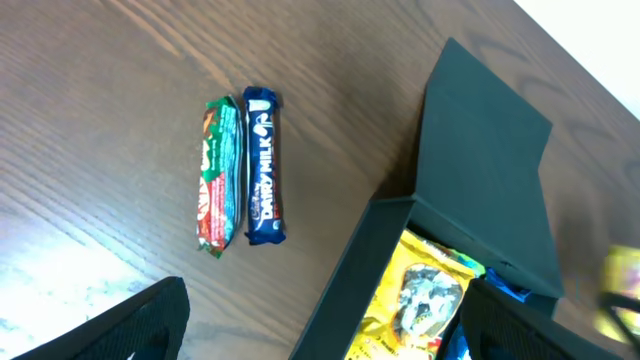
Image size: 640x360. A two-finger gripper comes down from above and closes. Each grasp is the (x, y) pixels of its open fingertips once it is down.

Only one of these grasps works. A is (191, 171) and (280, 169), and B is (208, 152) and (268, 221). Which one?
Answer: A

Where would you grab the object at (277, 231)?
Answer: [[189, 171], [282, 168]]

